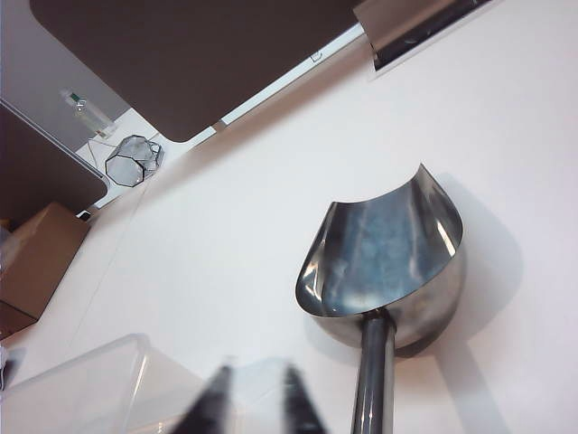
<question>For point (228, 190) and point (347, 238), how much farther from the camera is the first, in cm? Roughly is fine. Digits only.</question>
<answer>26</answer>
<question>How far does the camera sit from point (214, 182), in cm? Roughly is fine. Digits only.</question>
<answer>64</answer>
<question>Next, the distance between point (358, 147) and point (214, 182). I need it in cm. Roughly is fine. Digits only.</question>
<answer>28</answer>
<question>Please report the distance between the lens and point (473, 62). I need it in cm. Roughly is fine. Digits only.</question>
<answer>41</answer>
